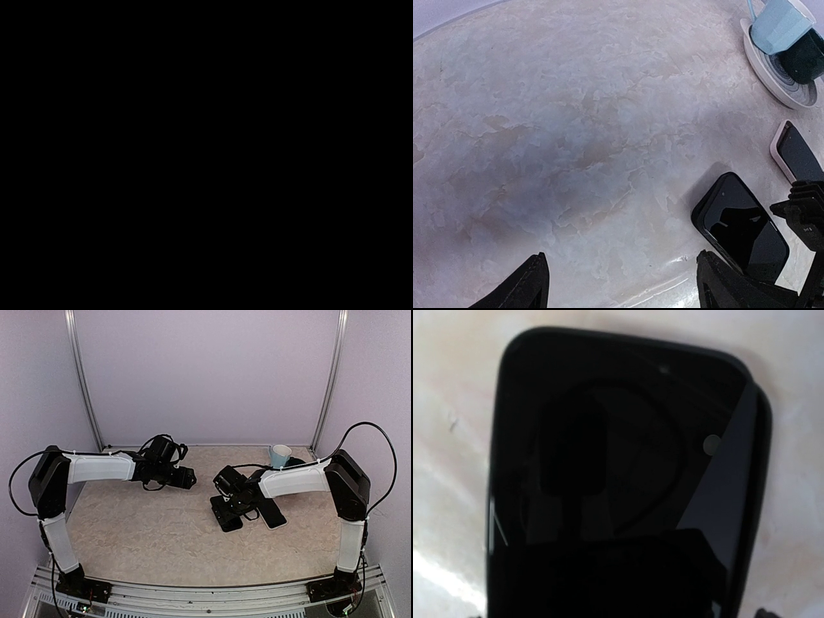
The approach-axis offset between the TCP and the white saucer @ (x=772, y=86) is 23.2 centimeters.
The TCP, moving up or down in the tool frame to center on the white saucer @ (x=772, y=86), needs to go 5.7 centimeters up.
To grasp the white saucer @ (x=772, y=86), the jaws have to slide right.
